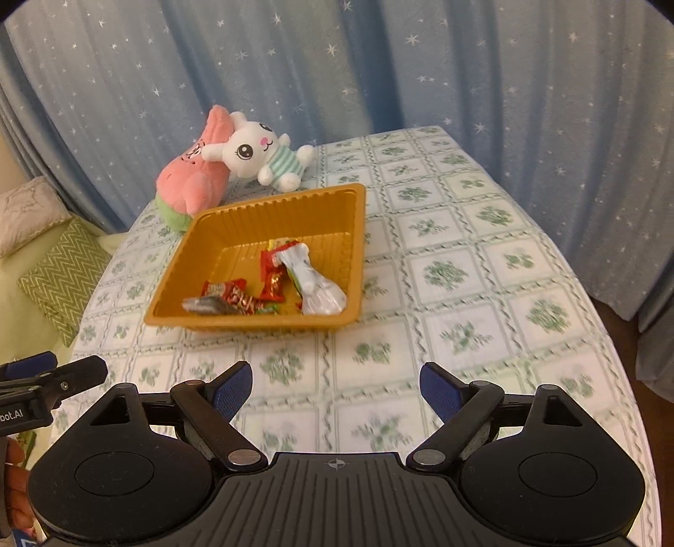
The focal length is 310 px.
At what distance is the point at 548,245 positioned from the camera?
349 mm

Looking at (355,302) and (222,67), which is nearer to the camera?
(355,302)

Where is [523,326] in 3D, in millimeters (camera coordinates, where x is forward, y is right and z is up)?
(292, 200, -37)

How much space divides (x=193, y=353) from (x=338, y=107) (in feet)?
1.920

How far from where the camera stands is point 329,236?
44.6 cm

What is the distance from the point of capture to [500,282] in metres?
0.334

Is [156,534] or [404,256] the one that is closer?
[156,534]

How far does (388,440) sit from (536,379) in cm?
15.6

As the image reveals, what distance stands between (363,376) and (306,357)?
68 mm

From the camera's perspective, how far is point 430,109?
64.5 centimetres

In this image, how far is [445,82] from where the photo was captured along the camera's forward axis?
22.65 inches

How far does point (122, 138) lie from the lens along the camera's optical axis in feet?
2.686

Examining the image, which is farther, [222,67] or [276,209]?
[222,67]

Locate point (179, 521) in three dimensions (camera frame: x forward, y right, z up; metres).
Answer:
(0.036, -0.026, -0.038)

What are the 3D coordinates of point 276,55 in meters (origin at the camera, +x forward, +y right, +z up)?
(0.603, -0.148, 0.579)

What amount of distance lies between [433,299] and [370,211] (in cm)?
18.6

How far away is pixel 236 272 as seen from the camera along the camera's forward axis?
1.458 feet

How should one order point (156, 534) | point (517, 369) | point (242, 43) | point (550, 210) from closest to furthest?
point (156, 534) → point (517, 369) → point (242, 43) → point (550, 210)

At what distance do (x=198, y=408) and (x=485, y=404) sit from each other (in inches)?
3.12

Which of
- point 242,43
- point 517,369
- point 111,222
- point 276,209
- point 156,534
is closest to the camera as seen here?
point 156,534

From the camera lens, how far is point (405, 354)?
31.0 centimetres

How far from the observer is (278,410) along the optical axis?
0.988 feet

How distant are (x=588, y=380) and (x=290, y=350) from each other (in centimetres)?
32.4
